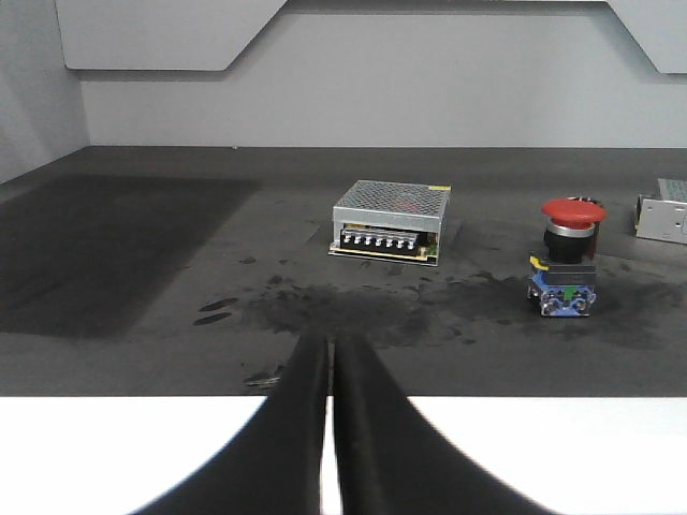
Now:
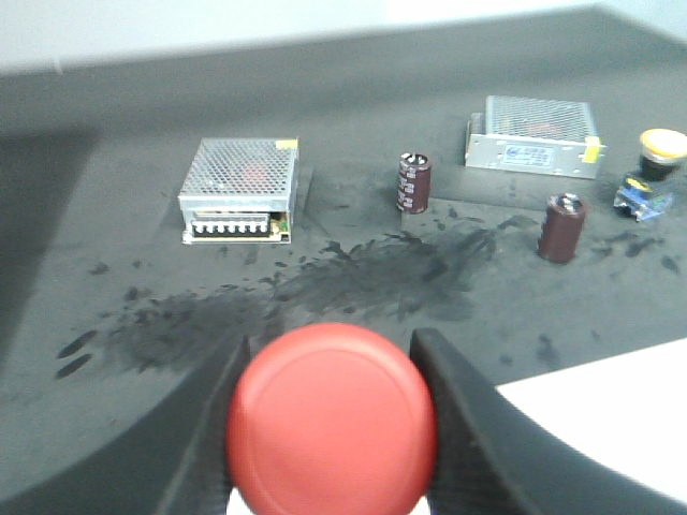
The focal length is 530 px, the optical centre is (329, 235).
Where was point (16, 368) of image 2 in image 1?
[159, 312]
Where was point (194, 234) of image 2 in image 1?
[341, 245]
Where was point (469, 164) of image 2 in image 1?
[640, 234]
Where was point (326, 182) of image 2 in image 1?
[476, 232]
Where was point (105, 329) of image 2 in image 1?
[246, 299]
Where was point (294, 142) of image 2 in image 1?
[447, 188]
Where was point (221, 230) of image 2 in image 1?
[368, 242]
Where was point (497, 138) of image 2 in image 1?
[676, 205]
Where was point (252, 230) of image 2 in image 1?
[399, 245]
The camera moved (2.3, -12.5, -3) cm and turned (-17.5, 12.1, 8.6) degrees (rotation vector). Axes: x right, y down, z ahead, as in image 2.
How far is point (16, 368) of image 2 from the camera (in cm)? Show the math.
Match in image 1: (159, 312)
Lens distortion: small
Corrected for the turn = (159, 312) rotated by (17.5, -12.1, -8.6) degrees = (28, 184)
Parallax in y = 184 - 368 = -184 px
Pixels from centre = 184 - 235 = -51 px
Depth = (focal length * move down - pixels from centre * move ahead) / parallax = (530 * (-12.5) - (-51) * (-3)) / (-184) = (-6625 - 153) / (-184) = -6778 / (-184) = 36.8 cm
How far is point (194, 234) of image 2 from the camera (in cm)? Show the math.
Match in image 1: (341, 245)
Lens distortion: small
Corrected for the turn = (341, 245) rotated by (17.5, -12.1, -8.6) degrees = (214, 84)
Parallax in y = 84 - 234 = -150 px
Pixels from centre = 84 - 235 = -151 px
Depth = (focal length * move down - pixels from centre * move ahead) / parallax = (530 * (-12.5) - (-151) * (-3)) / (-150) = (-6625 - 453) / (-150) = -7078 / (-150) = 47.2 cm
